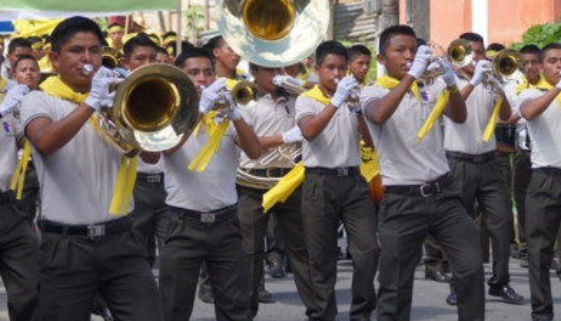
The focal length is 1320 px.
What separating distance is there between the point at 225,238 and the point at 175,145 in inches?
67.8

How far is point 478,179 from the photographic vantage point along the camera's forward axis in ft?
36.5

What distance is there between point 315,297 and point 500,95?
7.40 feet

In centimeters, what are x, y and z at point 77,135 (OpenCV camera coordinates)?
(-97, -12, 632)

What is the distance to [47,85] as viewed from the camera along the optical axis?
254 inches

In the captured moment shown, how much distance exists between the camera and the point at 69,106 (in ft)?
20.9

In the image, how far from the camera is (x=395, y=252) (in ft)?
26.9

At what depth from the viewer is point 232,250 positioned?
7.84 metres

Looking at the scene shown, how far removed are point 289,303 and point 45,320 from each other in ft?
16.5

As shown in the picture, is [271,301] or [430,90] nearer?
[430,90]

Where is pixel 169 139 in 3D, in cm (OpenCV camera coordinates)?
(-52, -10, 617)

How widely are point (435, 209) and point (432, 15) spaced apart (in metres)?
17.2

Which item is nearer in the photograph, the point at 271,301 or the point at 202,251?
the point at 202,251

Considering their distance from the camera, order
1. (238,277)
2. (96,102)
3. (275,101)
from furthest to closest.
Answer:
(275,101) > (238,277) > (96,102)

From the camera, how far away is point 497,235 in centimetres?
1099

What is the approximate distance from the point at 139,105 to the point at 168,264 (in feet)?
6.03

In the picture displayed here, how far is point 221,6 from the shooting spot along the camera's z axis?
9689 mm

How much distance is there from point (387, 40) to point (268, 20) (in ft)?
5.47

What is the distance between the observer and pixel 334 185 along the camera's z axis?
9.74 metres

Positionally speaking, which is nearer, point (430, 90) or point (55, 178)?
point (55, 178)

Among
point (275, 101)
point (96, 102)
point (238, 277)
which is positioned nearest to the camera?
point (96, 102)

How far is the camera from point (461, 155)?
36.8 ft

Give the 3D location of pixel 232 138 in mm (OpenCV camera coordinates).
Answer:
(-292, -135, 8066)
